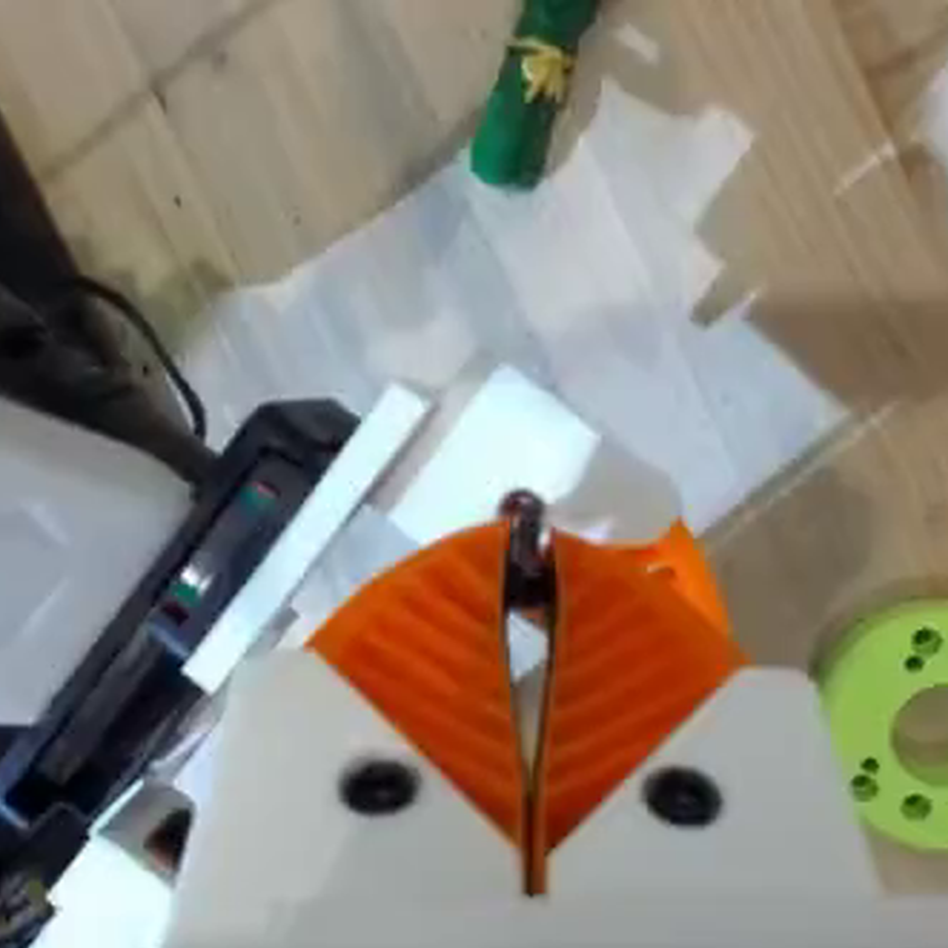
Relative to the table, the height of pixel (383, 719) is 29.2 centimetres.
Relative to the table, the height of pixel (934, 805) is 1.8 centimetres.
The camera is 38.6 centimetres above the table.
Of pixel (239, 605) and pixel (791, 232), pixel (791, 232) is lower.
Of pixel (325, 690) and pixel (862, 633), pixel (325, 690) is higher.
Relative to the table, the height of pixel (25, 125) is 0.0 centimetres.
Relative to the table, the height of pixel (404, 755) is 29.6 centimetres.
